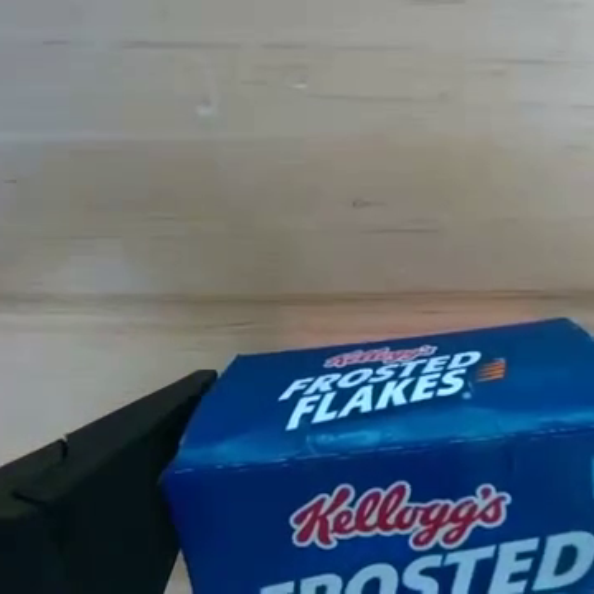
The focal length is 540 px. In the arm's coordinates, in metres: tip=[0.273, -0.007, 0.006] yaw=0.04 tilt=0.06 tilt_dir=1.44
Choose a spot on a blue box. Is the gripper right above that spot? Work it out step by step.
Blue box: pixel (446, 462)
Where the gripper would land: (414, 395)
Gap right in the picture ≈ 0.000 m
Gap up in the picture ≈ 0.007 m, ignoring height (the point only appears below the landing spot because of the viewpoint)
Picture right, in the arm's axes = (cos(yaw), sin(yaw)) = (cos(0.04), sin(0.04)) = (0.999, 0.040)
Picture up, in the arm's axes = (-sin(yaw), cos(yaw)) = (-0.040, 0.999)
Move = gap right × picture right + gap up × picture up = 0.000 × (0.999, 0.040) + 0.007 × (-0.040, 0.999) = (0.000, 0.007) m
Target = tip + move = (0.273, -0.007) + (0.000, 0.007) = (0.273, 0.000) m
Length of the move = √(0.000² + 0.007²) = 0.007 m
Lined up (within 0.02 m)? 0.007 < 0.02, so yes
